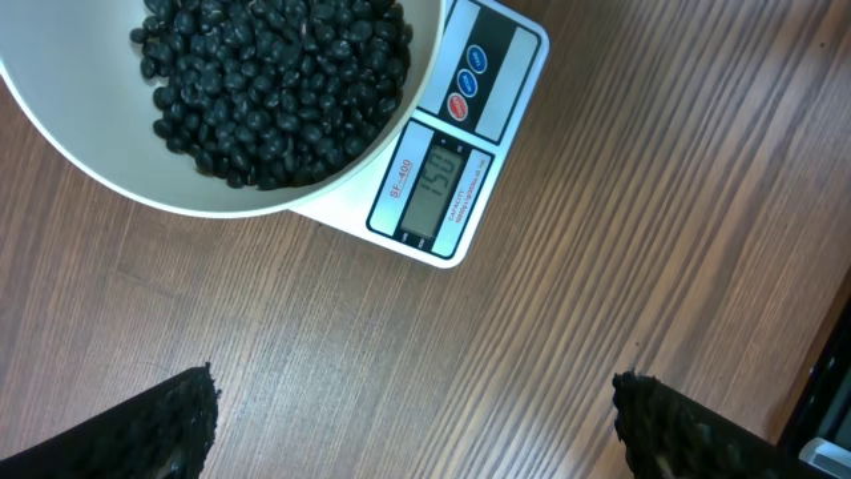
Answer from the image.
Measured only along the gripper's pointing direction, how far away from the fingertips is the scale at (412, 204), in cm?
16.5
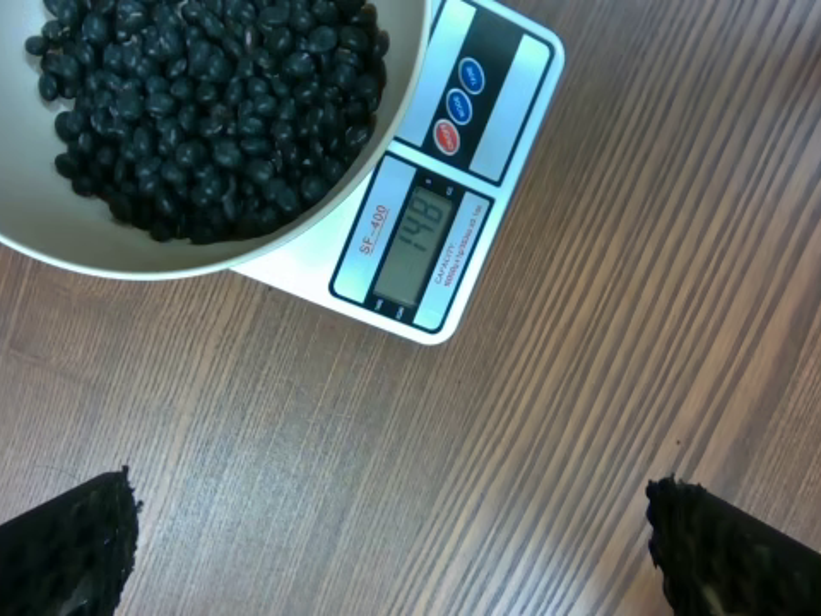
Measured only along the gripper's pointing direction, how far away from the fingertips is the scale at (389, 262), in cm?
16.5
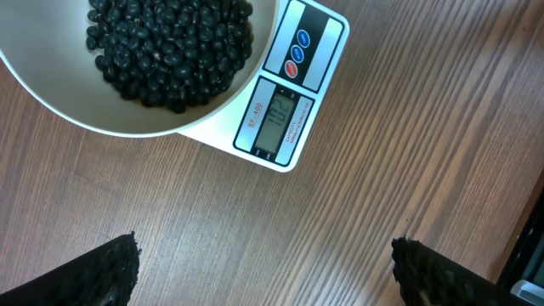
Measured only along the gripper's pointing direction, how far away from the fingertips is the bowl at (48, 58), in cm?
11.9
